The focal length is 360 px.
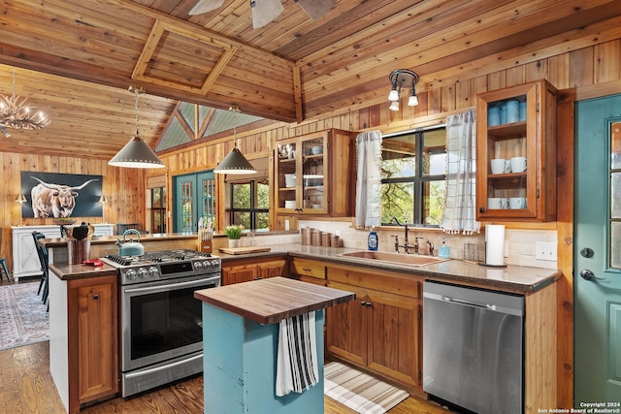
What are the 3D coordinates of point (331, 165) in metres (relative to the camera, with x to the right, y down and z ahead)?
(0.22, -0.44, 3.81)

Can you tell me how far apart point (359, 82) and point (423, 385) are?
9.42ft

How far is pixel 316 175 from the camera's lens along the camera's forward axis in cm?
402

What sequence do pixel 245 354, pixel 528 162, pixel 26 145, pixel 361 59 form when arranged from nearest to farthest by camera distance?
pixel 245 354 < pixel 528 162 < pixel 361 59 < pixel 26 145

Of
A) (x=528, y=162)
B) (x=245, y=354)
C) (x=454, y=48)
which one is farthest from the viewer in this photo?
(x=454, y=48)

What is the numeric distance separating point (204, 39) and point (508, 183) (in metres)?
2.90

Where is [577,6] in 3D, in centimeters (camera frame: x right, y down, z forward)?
(175, -131, 238)

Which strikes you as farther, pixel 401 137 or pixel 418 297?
pixel 401 137

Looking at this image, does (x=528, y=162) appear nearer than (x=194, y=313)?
Yes

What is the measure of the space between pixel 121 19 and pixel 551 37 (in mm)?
3306

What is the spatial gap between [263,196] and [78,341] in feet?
9.88

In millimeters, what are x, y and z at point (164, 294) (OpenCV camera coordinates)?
(-1159, 693, 2885)

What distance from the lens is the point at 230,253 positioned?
3.55m

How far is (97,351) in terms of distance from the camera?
8.63ft

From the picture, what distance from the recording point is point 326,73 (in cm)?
402

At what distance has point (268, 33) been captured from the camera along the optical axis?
3572mm

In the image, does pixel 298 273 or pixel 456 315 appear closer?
pixel 456 315

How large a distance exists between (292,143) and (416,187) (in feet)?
5.01

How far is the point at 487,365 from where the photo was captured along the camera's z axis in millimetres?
2287

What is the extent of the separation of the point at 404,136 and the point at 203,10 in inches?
90.8

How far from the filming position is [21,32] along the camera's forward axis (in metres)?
2.68

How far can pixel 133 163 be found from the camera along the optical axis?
9.73ft

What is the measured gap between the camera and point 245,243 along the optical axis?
13.3 feet
